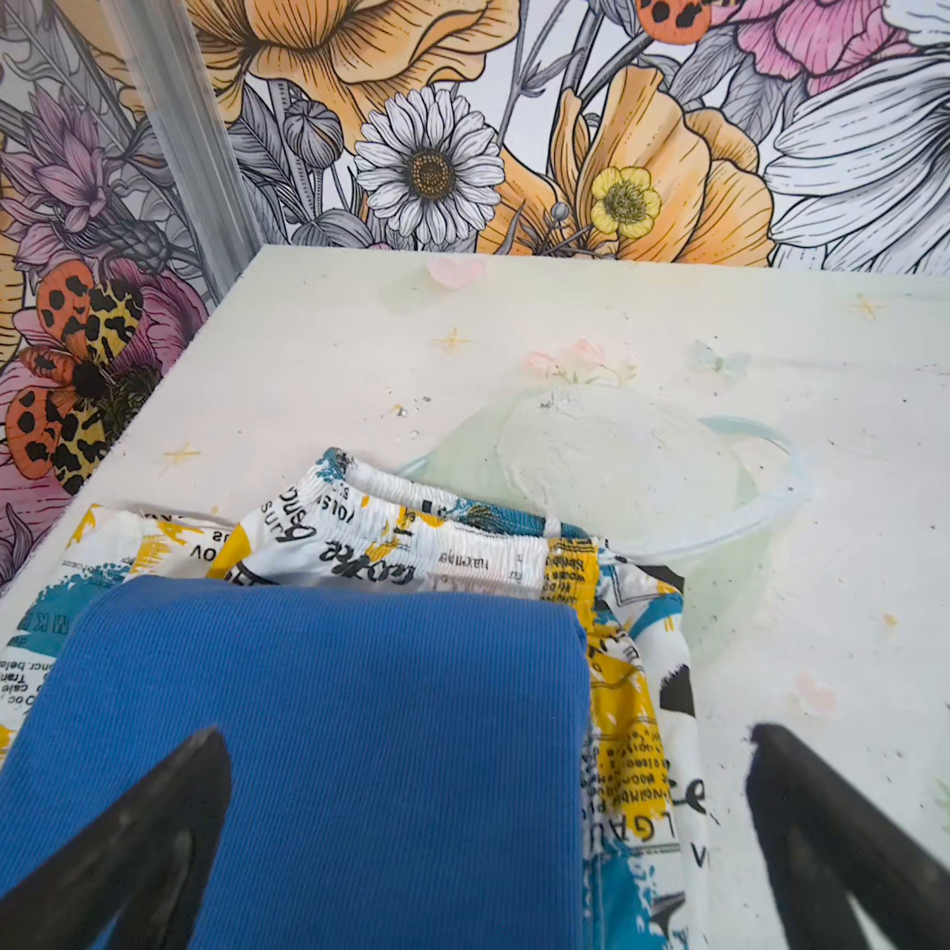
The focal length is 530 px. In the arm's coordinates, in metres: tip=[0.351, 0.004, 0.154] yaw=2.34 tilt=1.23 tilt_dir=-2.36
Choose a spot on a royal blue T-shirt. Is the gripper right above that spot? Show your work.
Royal blue T-shirt: at (343, 705)
Going straight down, the gripper lands at: (494, 852)
Gap right in the picture ≈ -0.049 m
Gap up in the picture ≈ 0.038 m
Picture right, in the arm's axes = (cos(yaw), sin(yaw)) = (cos(2.34), sin(2.34)) = (-0.696, 0.718)
Picture up, in the arm's axes = (-sin(yaw), cos(yaw)) = (-0.718, -0.696)
Move = gap right × picture right + gap up × picture up = -0.049 × (-0.696, 0.718) + 0.038 × (-0.718, -0.696) = (0.007, -0.062) m
New position = tip + move = (0.351, 0.004) + (0.007, -0.062) = (0.358, -0.058) m
Length of the move = √(0.007² + (-0.062)²) = 0.062 m
Lined up (within 0.02 m)? 0.062 ≥ 0.02, so no
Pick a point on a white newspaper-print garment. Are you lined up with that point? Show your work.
White newspaper-print garment: at (435, 545)
Going straight down, the gripper lands at: (494, 852)
Gap right in the picture ≈ -0.027 m
Gap up in the picture ≈ 0.113 m
Picture right, in the arm's axes = (cos(yaw), sin(yaw)) = (cos(2.34), sin(2.34)) = (-0.696, 0.718)
Picture up, in the arm's axes = (-sin(yaw), cos(yaw)) = (-0.718, -0.696)
Move = gap right × picture right + gap up × picture up = -0.027 × (-0.696, 0.718) + 0.113 × (-0.718, -0.696) = (-0.062, -0.098) m
New position = tip + move = (0.351, 0.004) + (-0.062, -0.098) = (0.289, -0.094) m
Length of the move = √((-0.062)² + (-0.098)²) = 0.116 m
Lined up (within 0.02 m)? 0.116 ≥ 0.02, so no
